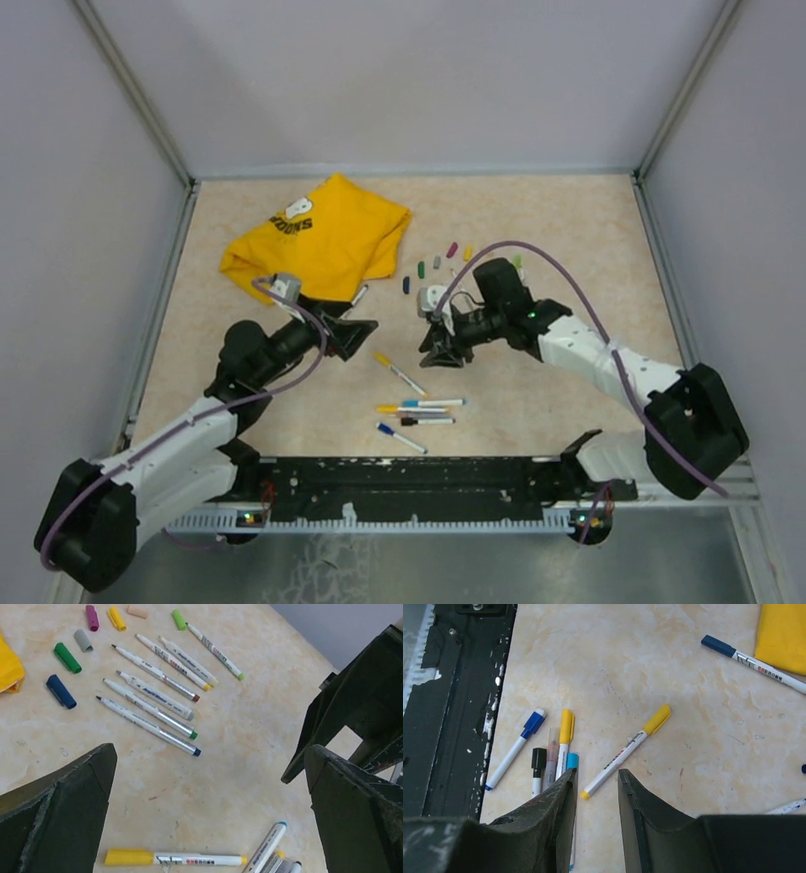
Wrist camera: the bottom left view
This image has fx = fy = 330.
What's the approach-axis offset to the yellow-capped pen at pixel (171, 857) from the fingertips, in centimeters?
0.7 cm
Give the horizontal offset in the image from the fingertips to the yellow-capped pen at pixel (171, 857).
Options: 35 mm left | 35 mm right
35 mm left
